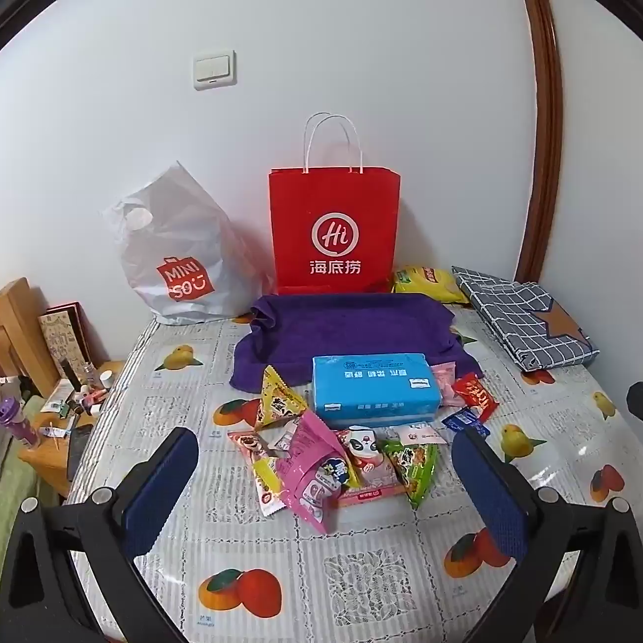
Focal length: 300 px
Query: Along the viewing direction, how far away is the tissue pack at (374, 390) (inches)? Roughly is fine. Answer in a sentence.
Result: Looking through the camera, the tissue pack at (374, 390) is about 14 inches away.
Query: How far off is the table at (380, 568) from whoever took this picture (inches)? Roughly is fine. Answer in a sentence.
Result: The estimated depth of the table at (380, 568) from the camera is 9 inches.
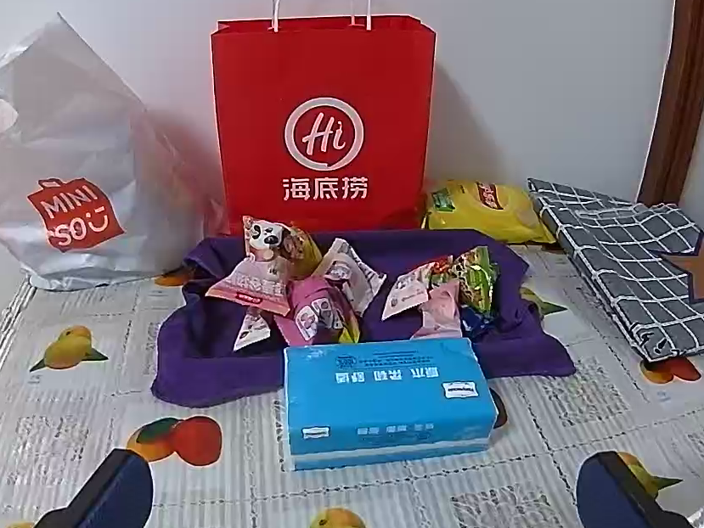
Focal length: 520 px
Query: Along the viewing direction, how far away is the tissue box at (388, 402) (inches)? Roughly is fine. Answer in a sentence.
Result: Looking through the camera, the tissue box at (388, 402) is about 15 inches away.
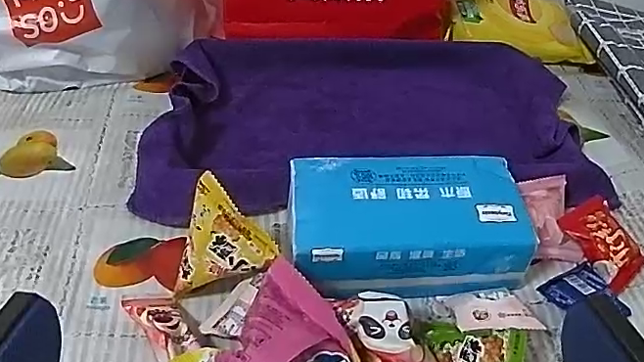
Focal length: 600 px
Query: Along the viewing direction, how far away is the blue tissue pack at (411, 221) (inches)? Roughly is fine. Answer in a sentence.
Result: Looking through the camera, the blue tissue pack at (411, 221) is about 14 inches away.
